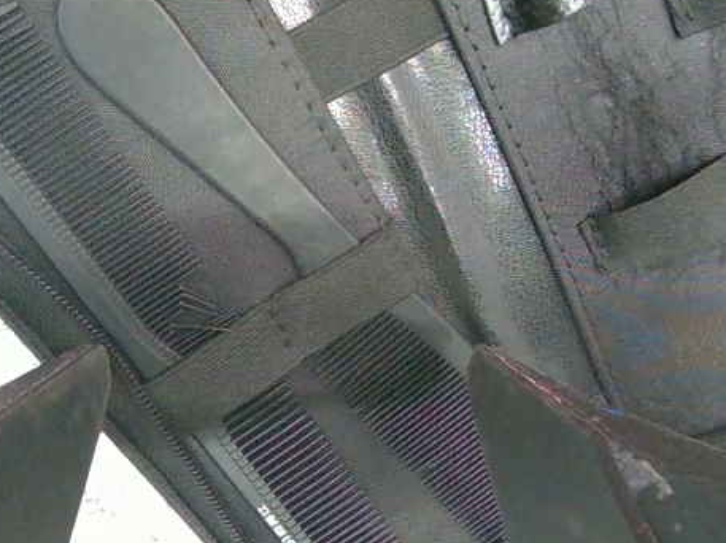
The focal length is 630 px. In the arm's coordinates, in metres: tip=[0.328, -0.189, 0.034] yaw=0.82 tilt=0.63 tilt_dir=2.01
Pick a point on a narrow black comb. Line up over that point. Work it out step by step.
Narrow black comb: at (272, 439)
Spot straight below the gripper: (280, 349)
Error right in the image: about -0.002 m
Error up in the image: about -0.025 m
Image right, in the arm's axes = (cos(yaw), sin(yaw)) = (cos(0.82), sin(0.82)) = (0.682, 0.731)
Image up, in the arm's axes = (-sin(yaw), cos(yaw)) = (-0.731, 0.682)
Move = error right * image right + error up * image up = -0.002 * (0.682, 0.731) + (-0.025) * (-0.731, 0.682) = (0.017, -0.019) m
Goal = tip + move = (0.328, -0.189) + (0.017, -0.019) = (0.345, -0.208) m
Distance to move = sqrt(0.017^2 + (-0.019)^2) = 0.025 m
Lined up to begin with (within 0.02 m)? 0.025 >= 0.02, so no
